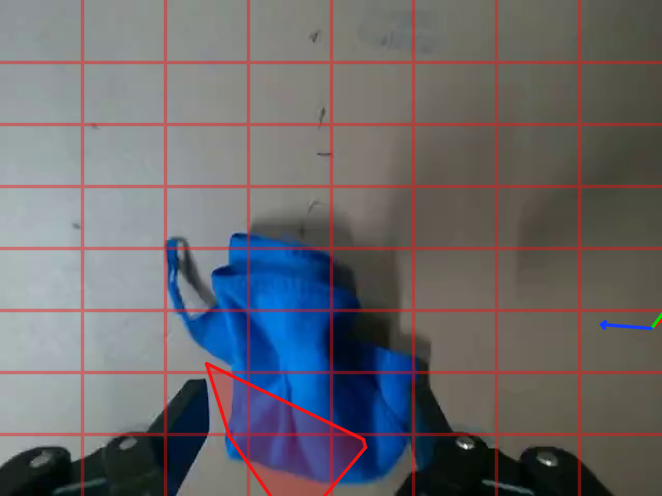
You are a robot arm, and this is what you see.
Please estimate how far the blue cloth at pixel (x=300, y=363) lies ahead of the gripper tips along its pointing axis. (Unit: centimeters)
Along the gripper's pointing direction, the blue cloth at pixel (x=300, y=363) lies ahead of the fingertips by 4.6 cm.
